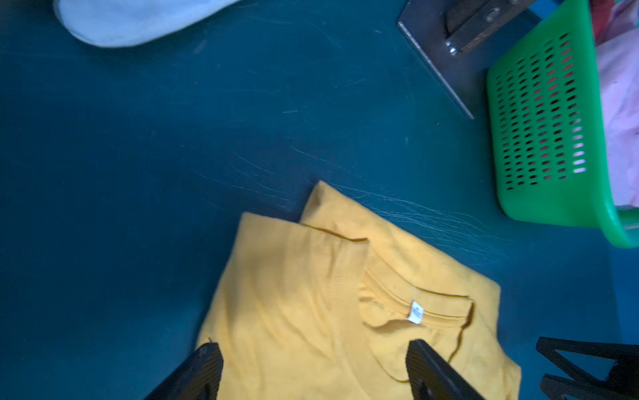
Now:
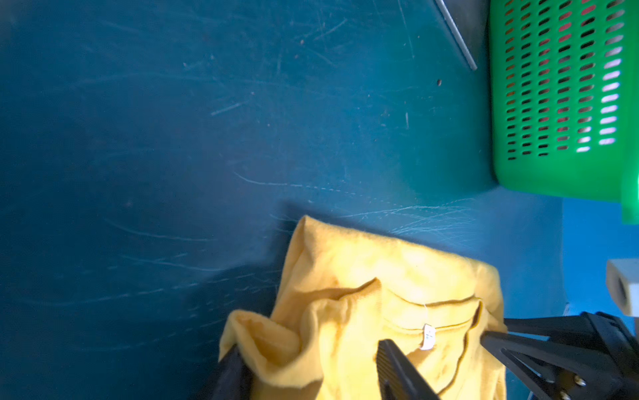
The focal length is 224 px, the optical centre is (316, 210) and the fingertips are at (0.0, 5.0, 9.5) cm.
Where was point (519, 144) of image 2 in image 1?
[514, 176]
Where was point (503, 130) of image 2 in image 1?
[502, 166]
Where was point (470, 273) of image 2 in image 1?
[462, 274]
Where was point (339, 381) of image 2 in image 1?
[331, 301]
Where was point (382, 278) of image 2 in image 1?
[372, 240]
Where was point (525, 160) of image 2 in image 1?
[520, 189]
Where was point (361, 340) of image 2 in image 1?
[348, 272]
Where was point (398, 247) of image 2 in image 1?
[388, 225]
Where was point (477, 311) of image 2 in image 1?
[470, 312]
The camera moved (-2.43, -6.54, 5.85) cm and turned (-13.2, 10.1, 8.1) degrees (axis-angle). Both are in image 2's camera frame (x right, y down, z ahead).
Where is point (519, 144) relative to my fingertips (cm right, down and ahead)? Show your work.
In image 1: (514, 176)
Lens distortion: small
Without the rotation = (514, 176) rotated by (13.2, -10.1, -8.1) degrees = (454, 104)
Shift in x = 454 - 519 = -65 px
Pixels from centre = 454 - 316 = 138 px
Depth = (focal length * move right - pixels from centre * move ahead) / shift = (224 * (-2.43) - 138 * 5.85) / (-65) = (-544.32 - 807.3) / (-65) = -1351.62 / (-65) = 20.8 cm
Right of the camera: about 18.9 cm
Down from the camera: about -5.8 cm
From the fingertips = (right, down, depth) - fingertips = (18.9, -5.8, 20.8) - (0.0, 5.0, 9.5) = (18.9, -10.8, 11.3) cm
Between the fingers? no
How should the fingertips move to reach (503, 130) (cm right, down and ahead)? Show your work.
In image 1: (502, 166)
Lens distortion: small
Without the rotation = (502, 166) rotated by (13.2, -10.1, -8.1) degrees = (444, 95)
Shift in x = 444 - 503 = -59 px
Pixels from centre = 444 - 316 = 128 px
Depth = (focal length * move right - pixels from centre * move ahead) / shift = (224 * (-2.43) - 128 * 5.85) / (-59) = (-544.32 - 748.8) / (-59) = -1293.12 / (-59) = 21.9 cm
Right of the camera: about 18.4 cm
Down from the camera: about -7.4 cm
From the fingertips = (right, down, depth) - fingertips = (18.4, -7.4, 21.9) - (0.0, 5.0, 9.5) = (18.4, -12.4, 12.4) cm
Between the fingers? no
